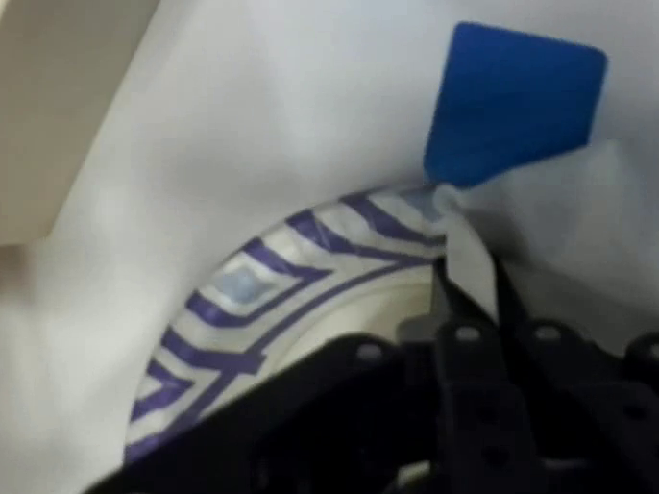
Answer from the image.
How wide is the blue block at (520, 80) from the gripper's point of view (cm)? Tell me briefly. Measured across, the blue block at (520, 80) comes to 3.2 cm.
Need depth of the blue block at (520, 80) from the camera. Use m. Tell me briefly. From the viewpoint of this photo, the blue block at (520, 80) is 0.140 m away.
